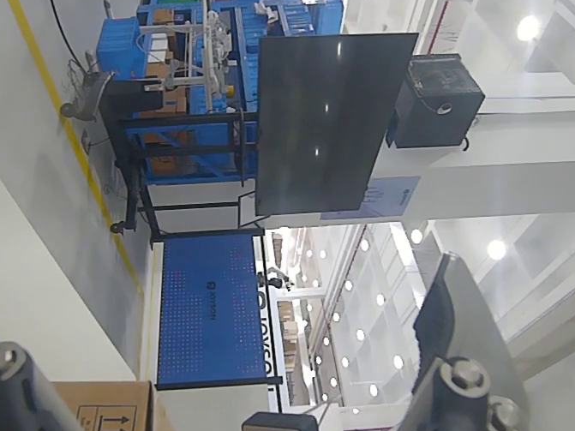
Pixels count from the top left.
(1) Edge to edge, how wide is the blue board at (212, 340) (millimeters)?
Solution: 862
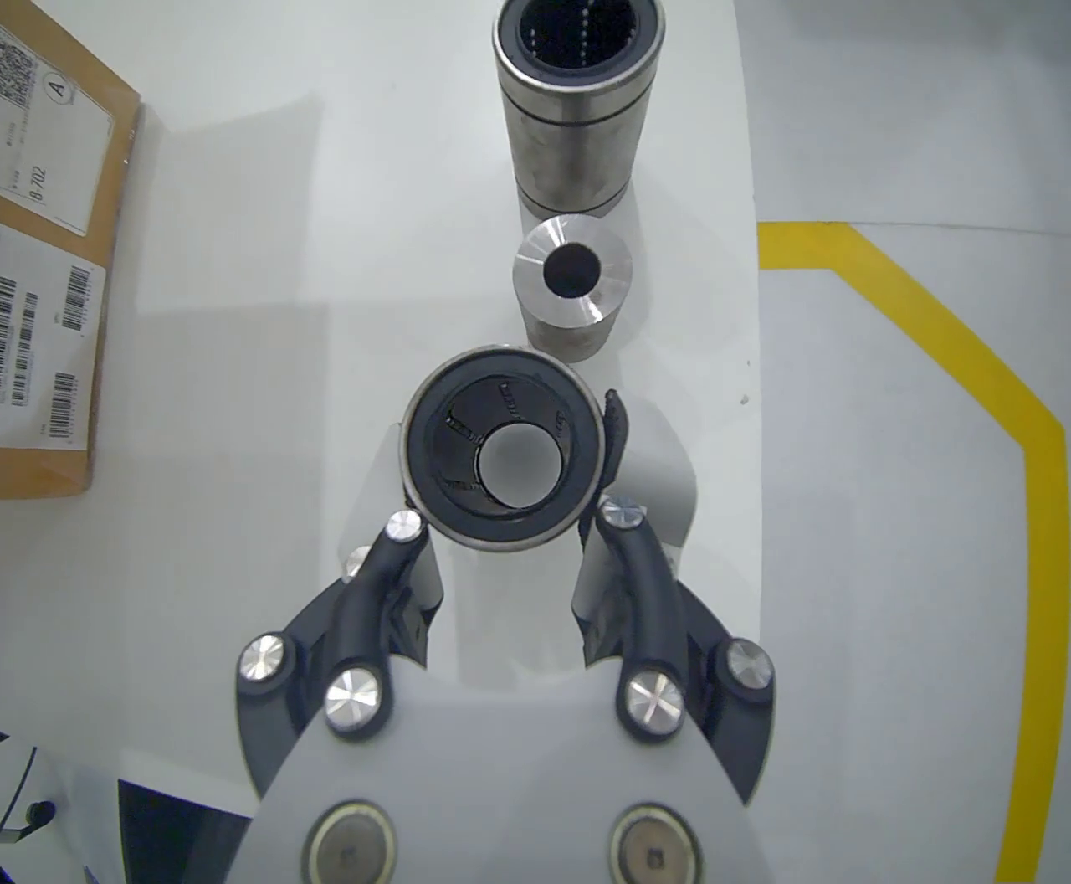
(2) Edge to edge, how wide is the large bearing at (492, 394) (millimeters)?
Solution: 49
